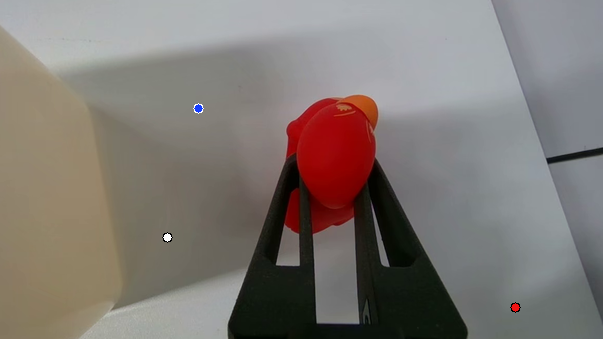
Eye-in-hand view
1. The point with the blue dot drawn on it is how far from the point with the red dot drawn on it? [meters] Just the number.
0.208
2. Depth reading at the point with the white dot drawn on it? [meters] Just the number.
0.153
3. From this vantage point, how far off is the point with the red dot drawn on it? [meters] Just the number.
0.192
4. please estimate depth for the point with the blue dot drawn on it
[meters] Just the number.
0.168
